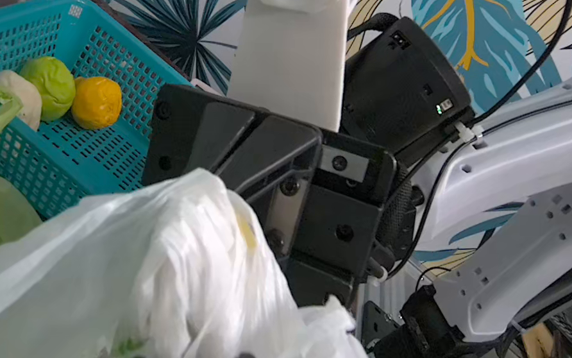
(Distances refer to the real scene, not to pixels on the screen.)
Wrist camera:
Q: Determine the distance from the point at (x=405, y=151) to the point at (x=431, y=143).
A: 1.9 cm.
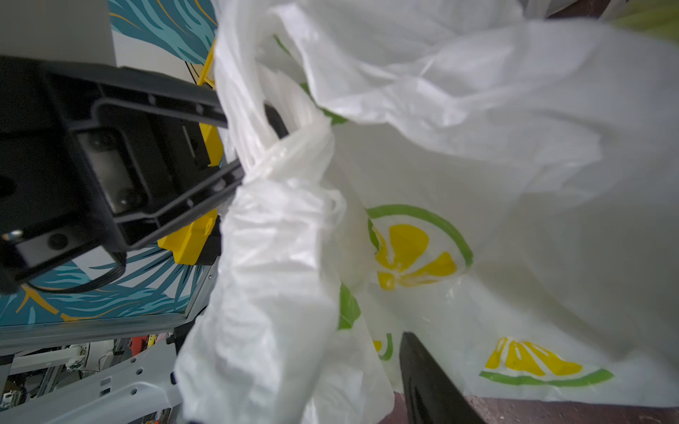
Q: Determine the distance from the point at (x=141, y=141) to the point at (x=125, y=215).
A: 2.7 cm.
